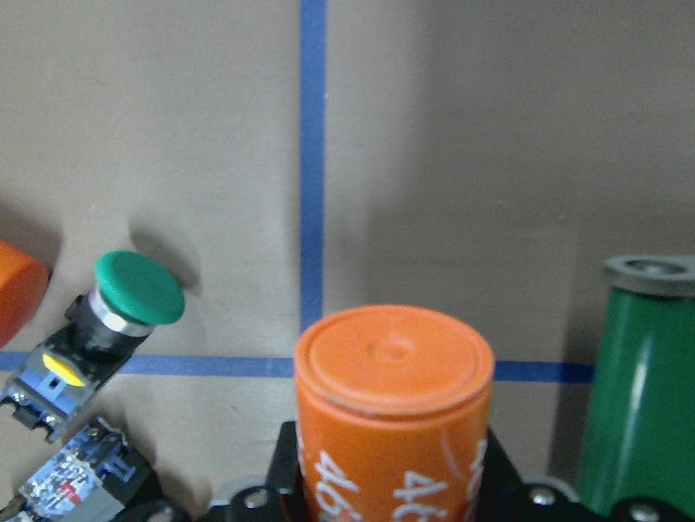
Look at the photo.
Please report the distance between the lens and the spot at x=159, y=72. 19.8 cm.
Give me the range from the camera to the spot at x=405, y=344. 12.4 cm.
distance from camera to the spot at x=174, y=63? 19.7 cm.
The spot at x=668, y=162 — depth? 20.0 cm.
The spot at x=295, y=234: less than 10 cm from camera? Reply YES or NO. NO.
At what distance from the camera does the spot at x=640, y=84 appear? 19.3 cm.
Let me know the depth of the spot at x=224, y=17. 19.2 cm.
